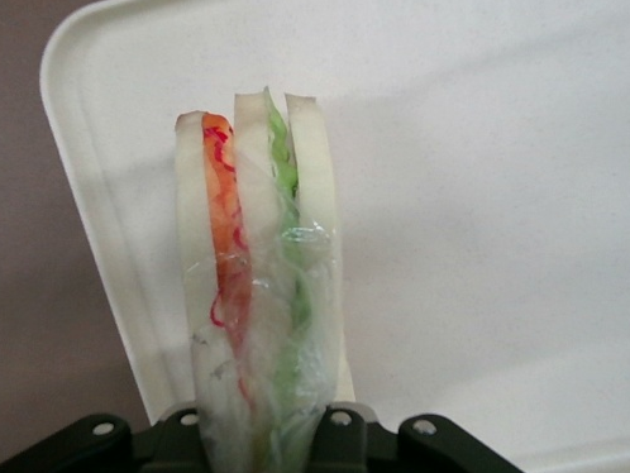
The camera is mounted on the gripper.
The camera sees the spot at pixel (376, 281) at a depth of two hundred twenty-seven millimetres.
Measured from the camera, the triangular white-bread sandwich @ (257, 294) is one hundred twelve millimetres away.
The spot at pixel (449, 278) and the triangular white-bread sandwich @ (257, 294) sit about one hundred thirty-six millimetres from each other.
The z-distance from the camera to the spot at pixel (449, 278) is two hundred twenty-six millimetres.
A string stretched from the spot at pixel (66, 315) to the spot at pixel (396, 133) would measure one hundred eighty millimetres.
